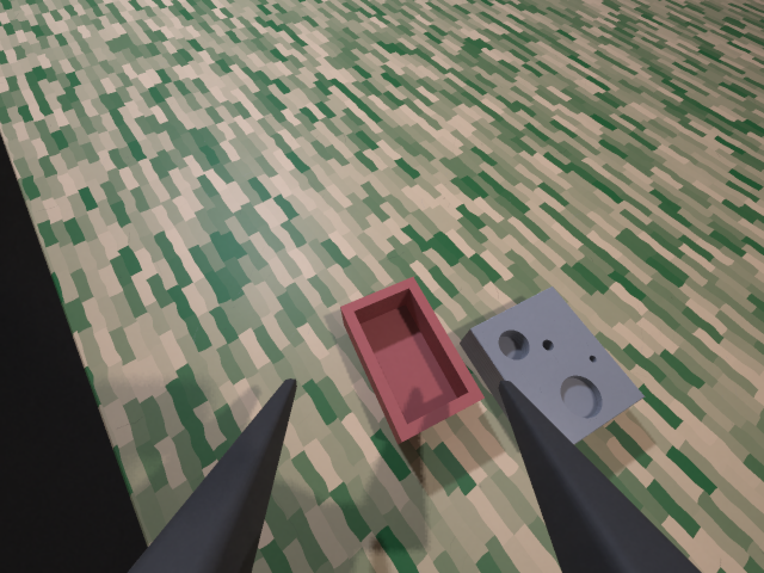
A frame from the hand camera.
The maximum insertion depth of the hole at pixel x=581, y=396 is 0.6 cm.
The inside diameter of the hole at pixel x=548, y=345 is 0.7 cm.
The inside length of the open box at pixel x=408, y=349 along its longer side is 7.5 cm.
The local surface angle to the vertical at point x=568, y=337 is 90 deg.
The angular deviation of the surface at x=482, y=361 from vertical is 0 deg.
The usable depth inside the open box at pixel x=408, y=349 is 2.7 cm.
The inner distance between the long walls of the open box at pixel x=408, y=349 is 4.0 cm.
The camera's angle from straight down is 27 deg.
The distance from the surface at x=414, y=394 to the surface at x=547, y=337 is 9.3 cm.
